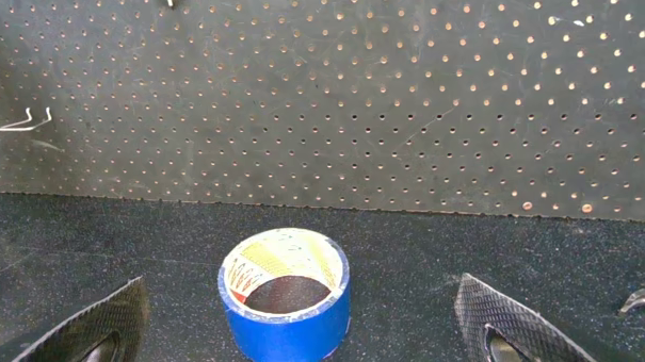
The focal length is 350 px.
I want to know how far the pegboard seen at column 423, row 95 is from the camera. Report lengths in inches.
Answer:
It's about 12.3 inches away.
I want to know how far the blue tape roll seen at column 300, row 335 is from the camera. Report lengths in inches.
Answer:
It's about 8.4 inches away.
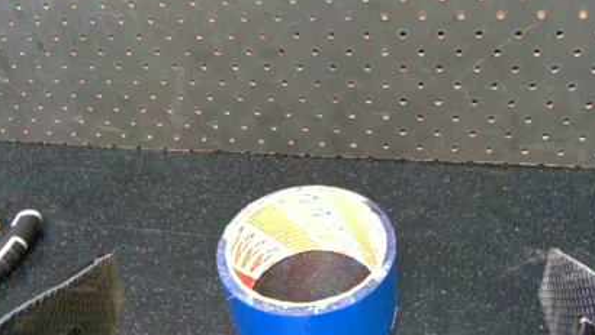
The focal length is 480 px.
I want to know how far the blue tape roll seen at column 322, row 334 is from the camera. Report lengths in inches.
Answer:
It's about 8.4 inches away.
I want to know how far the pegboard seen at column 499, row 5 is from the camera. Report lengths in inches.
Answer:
It's about 12.2 inches away.
